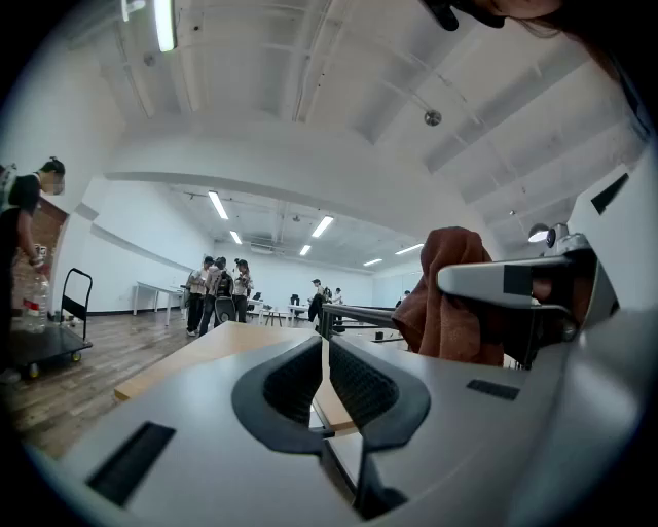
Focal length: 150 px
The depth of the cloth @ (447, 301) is 0.12m.
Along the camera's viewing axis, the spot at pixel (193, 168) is 1.37m out.
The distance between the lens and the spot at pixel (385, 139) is 2.21m.
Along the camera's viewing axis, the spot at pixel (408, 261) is 6.01m out.
